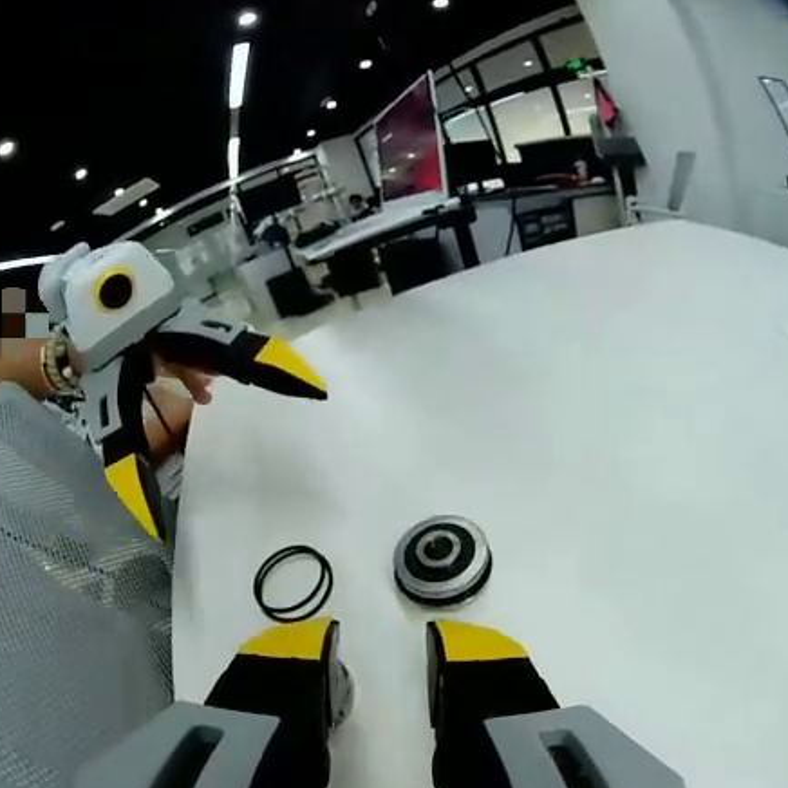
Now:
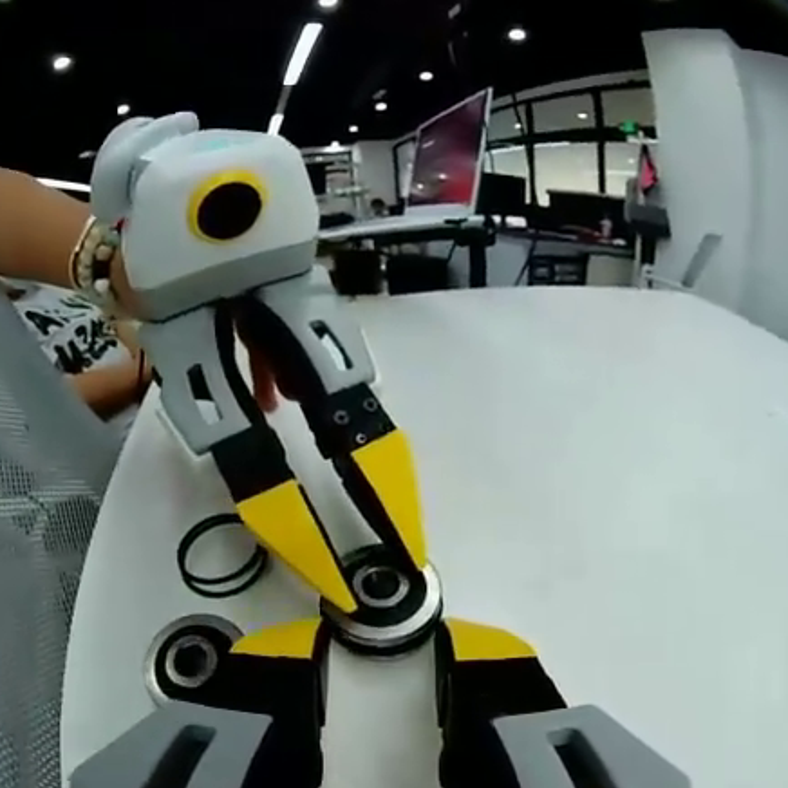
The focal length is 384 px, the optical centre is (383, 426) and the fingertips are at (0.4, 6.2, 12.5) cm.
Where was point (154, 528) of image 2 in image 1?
[229, 571]
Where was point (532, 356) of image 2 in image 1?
[531, 328]
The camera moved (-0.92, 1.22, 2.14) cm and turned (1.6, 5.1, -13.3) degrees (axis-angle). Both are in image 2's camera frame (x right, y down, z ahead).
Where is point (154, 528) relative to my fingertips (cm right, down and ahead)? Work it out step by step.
In image 1: (229, 571)
Lens distortion: too large to triangulate
Estimated depth ≈ 17.1 cm
Right of the camera ≈ -12.0 cm
Down from the camera ≈ 5.4 cm
From the fingertips = (right, down, depth) − fingertips = (-12.0, 5.4, 17.1) − (0.4, 6.2, 12.5) = (-12.4, -0.8, 4.6) cm
Between the fingers? no
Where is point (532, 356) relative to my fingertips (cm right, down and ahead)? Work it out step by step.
In image 1: (531, 328)
Lens distortion: too large to triangulate
Estimated depth ≈ 32.5 cm
Right of the camera ≈ 13.5 cm
Down from the camera ≈ -6.3 cm
From the fingertips = (right, down, depth) − fingertips = (13.5, -6.3, 32.5) − (0.4, 6.2, 12.5) = (13.1, -12.5, 20.0) cm
Between the fingers? no
